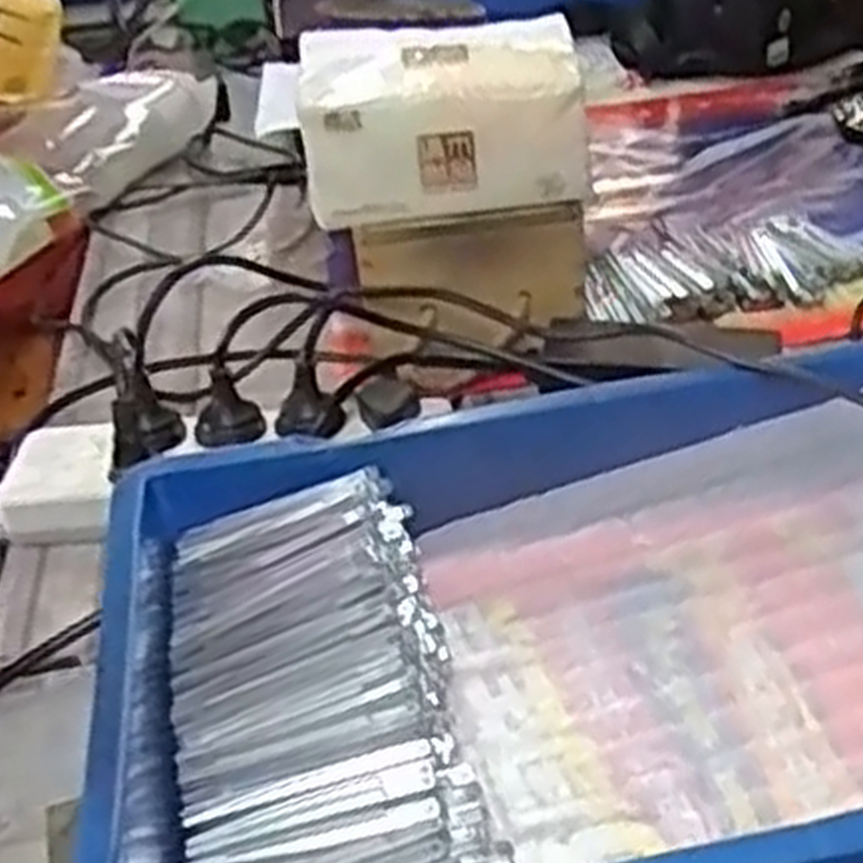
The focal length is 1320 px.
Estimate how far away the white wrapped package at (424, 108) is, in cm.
76.4
